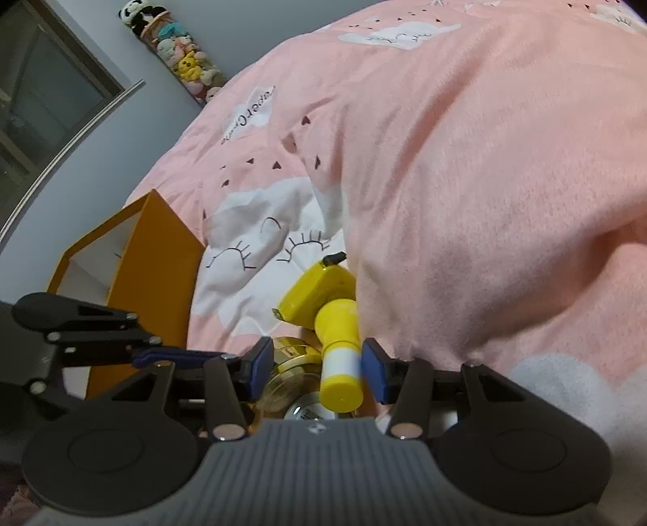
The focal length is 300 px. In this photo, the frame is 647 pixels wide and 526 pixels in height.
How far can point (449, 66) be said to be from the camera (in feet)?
0.469

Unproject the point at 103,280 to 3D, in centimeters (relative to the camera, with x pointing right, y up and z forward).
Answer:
(-33.8, -1.3, 39.3)

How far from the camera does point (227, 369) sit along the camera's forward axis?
9.3 centimetres

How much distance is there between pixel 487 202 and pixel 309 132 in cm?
24.5

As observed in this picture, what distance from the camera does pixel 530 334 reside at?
0.273 ft

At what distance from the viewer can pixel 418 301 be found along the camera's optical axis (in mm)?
125

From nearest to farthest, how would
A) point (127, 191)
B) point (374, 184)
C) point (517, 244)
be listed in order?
point (517, 244) < point (374, 184) < point (127, 191)

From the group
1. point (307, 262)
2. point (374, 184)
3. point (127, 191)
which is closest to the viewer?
point (374, 184)

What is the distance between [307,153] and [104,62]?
80.54 inches

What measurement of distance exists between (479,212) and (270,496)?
0.106 metres

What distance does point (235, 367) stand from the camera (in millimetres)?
102

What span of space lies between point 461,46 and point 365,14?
90.6 cm

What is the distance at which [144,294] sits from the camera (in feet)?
0.794

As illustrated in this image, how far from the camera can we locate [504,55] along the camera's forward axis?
114mm

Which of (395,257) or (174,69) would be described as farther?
(174,69)

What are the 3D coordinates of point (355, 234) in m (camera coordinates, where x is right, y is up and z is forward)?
(0.028, 0.028, 0.220)

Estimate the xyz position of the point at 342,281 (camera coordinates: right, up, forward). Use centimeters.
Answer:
(1.7, -0.6, 20.3)

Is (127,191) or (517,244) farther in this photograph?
(127,191)

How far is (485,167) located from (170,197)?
1.579 feet

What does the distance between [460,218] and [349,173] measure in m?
0.141

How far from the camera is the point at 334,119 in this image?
0.882ft

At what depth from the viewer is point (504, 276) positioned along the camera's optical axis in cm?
8.6

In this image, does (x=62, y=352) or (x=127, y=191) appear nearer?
(x=62, y=352)
